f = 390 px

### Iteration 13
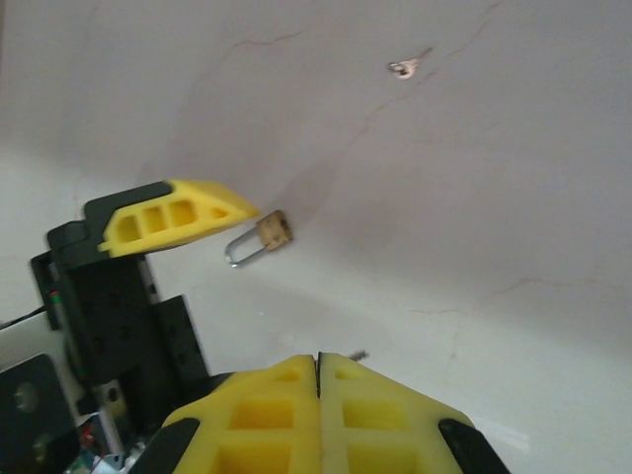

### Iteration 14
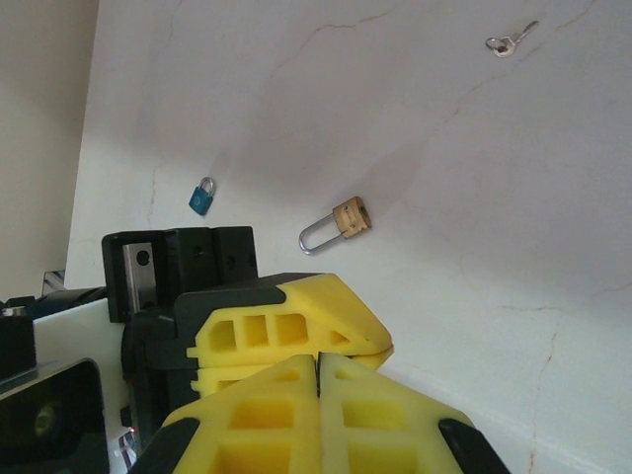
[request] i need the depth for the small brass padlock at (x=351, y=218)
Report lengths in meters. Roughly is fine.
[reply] 0.33
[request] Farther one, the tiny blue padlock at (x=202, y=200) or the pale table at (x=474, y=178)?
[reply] tiny blue padlock
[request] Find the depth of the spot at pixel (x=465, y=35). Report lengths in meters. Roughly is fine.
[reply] 0.29
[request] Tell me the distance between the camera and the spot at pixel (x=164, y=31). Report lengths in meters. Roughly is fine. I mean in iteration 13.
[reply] 0.40
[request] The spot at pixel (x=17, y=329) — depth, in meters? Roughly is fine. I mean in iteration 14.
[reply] 0.10
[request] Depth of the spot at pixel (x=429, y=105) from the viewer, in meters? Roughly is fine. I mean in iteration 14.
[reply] 0.31
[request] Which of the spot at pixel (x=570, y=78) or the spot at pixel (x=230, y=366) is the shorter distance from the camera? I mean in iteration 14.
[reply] spot at pixel (x=230, y=366)
